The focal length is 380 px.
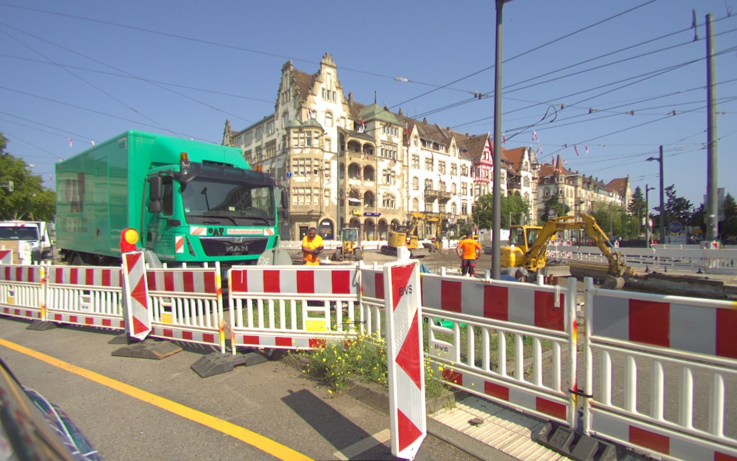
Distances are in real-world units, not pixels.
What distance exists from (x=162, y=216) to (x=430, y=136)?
5394mm

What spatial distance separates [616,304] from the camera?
11938 mm

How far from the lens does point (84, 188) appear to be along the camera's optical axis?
31.2ft

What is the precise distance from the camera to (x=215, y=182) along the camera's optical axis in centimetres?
857

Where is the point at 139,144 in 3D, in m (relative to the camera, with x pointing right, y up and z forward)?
(-4.48, 1.65, 7.68)

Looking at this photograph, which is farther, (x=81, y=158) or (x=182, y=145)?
(x=81, y=158)

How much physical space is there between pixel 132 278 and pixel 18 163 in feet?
244

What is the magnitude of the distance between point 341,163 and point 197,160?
4487 cm

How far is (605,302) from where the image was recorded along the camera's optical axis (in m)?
12.1

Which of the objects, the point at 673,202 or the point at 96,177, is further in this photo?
the point at 673,202

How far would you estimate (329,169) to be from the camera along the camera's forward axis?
2029 inches

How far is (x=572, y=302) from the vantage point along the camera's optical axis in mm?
11997

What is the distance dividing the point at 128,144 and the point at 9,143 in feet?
230

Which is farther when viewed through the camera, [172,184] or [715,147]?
[715,147]

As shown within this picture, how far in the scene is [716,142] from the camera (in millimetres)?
20565

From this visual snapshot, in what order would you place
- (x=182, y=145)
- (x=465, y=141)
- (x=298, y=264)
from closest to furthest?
1. (x=465, y=141)
2. (x=298, y=264)
3. (x=182, y=145)

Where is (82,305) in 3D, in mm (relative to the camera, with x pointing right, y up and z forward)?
(-6381, -1691, 8720)

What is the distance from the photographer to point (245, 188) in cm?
881

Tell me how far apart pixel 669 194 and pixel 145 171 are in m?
40.7

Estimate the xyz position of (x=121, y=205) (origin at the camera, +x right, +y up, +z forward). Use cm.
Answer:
(-493, 47, 782)

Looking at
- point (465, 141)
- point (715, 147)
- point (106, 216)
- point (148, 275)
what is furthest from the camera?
point (715, 147)

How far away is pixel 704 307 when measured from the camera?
1134cm

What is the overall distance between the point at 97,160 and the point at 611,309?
13823 mm
